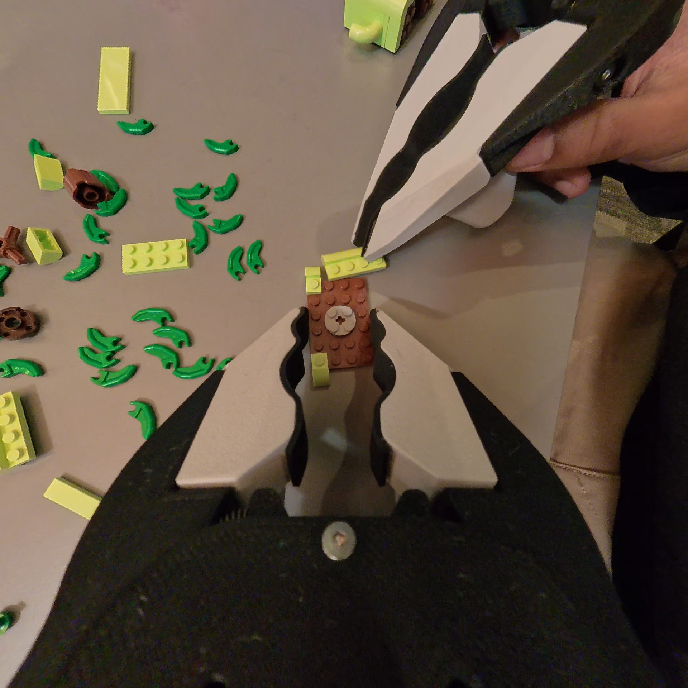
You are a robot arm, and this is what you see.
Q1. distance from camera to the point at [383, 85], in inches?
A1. Its depth is about 7.5 inches.

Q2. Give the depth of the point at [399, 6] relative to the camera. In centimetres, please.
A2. It's roughly 17.4 centimetres from the lens.

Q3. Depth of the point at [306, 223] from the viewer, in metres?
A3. Somewhere near 0.166 metres.

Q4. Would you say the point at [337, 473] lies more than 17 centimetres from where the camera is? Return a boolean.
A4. false

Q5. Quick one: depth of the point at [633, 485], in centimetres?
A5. Approximately 14.9 centimetres.

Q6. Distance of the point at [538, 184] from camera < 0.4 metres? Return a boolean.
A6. true

